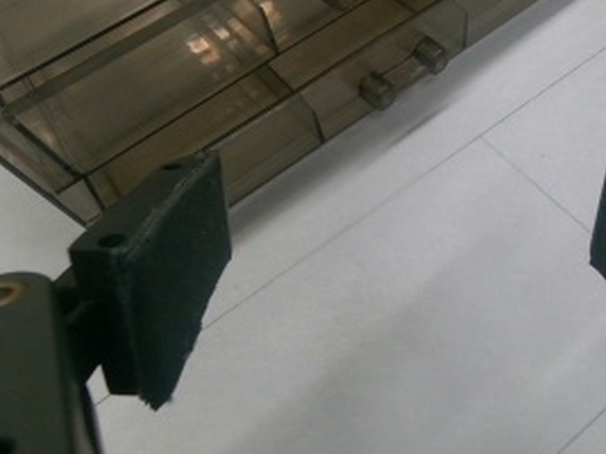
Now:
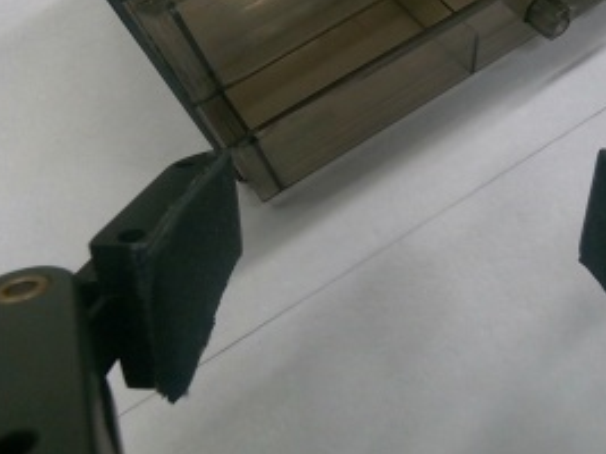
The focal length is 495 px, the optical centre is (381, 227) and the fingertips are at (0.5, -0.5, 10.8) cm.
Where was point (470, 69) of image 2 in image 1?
[321, 139]
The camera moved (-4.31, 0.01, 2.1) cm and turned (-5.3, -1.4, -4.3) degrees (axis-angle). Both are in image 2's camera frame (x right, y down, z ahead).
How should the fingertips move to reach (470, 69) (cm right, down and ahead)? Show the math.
Match in image 1: (321, 139)
Lens distortion: small
With the camera's turn undone = (321, 139) rotated by (5.3, 1.4, 4.3) degrees = (341, 87)
Disparity in x = 341 - 470 = -129 px
Pixels from centre = 341 - 381 = -40 px
Depth = (focal length × move right - pixels from centre × move ahead) / disparity = (495 × (-4.31) - (-40) × 2.1) / (-129) = (-2133.45 - (-84)) / (-129) = -2049.45 / (-129) = 15.9 cm
Right of the camera = (x - centre x) × depth / focal length = (470 - 381) × 15.9 / 495 = 2.9 cm
Down from the camera = (y - centre y) × depth / focal length = (69 - 227) × 15.9 / 495 = -5.1 cm
Offset = (right, down, depth) - fingertips = (2.9, -5.1, 15.9) - (0.5, -0.5, 10.8) = (2.4, -4.6, 5.1) cm
If I closed now, would that point be between the fingertips? no
